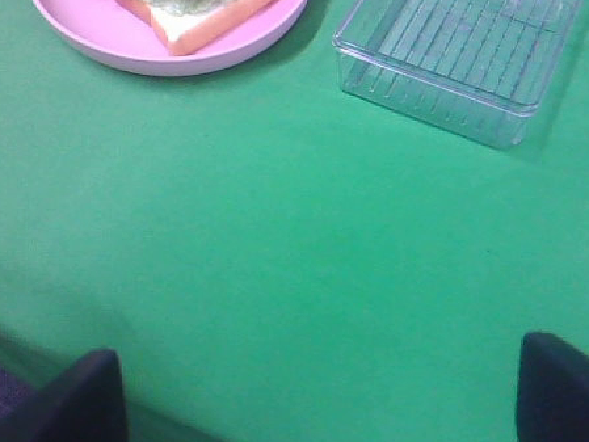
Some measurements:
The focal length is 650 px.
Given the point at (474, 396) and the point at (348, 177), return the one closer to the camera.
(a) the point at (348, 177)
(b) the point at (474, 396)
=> b
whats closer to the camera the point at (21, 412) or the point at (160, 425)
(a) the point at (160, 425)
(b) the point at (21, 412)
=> b
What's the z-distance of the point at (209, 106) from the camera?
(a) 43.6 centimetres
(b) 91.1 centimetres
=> a
